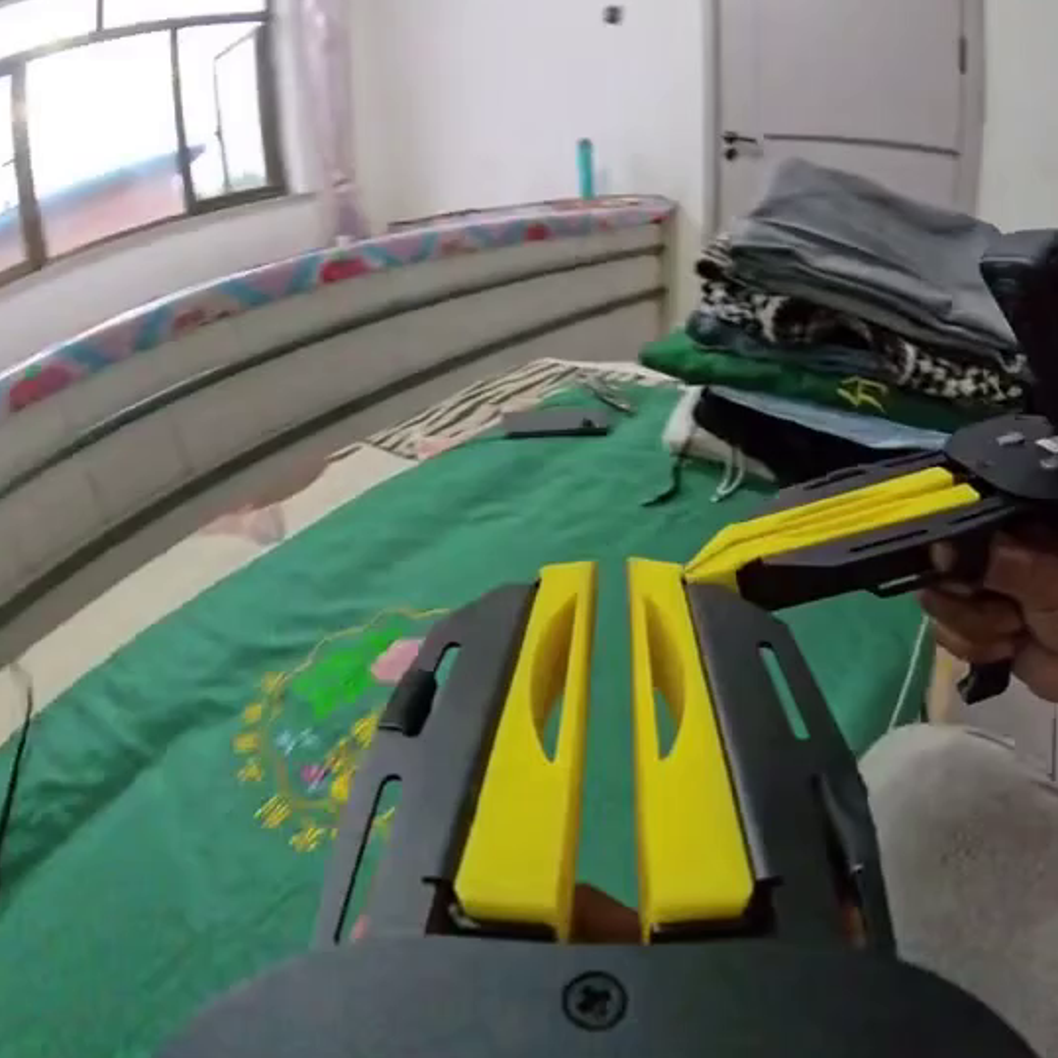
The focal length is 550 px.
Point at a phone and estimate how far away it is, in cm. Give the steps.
Position in the image: (519, 421)
Opposite edges: (501, 423), (609, 423)
Apparent span = 609 - 501 = 108 px
Physical span ~ 19.3 cm
Depth = focal length * physical span / apparent span = 550 * 19.3 / 108 = 98.3 cm
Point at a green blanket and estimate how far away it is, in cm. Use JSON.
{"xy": [177, 807], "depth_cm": 38.1}
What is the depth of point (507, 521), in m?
0.721
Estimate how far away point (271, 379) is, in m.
1.183
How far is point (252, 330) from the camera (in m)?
1.089
